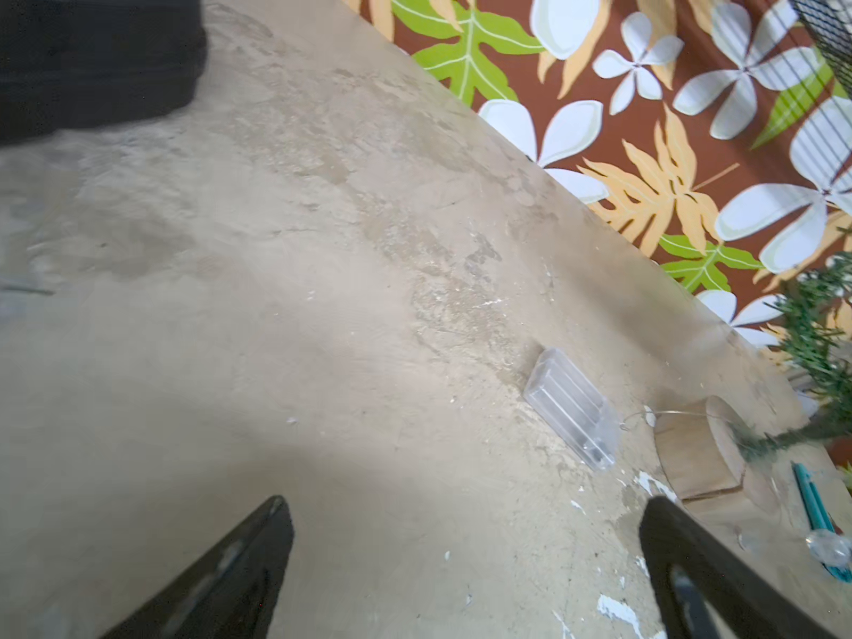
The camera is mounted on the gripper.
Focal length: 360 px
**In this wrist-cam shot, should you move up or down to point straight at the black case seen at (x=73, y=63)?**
up

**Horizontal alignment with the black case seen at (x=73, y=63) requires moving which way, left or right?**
left

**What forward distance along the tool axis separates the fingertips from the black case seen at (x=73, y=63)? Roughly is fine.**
about 11 centimeters

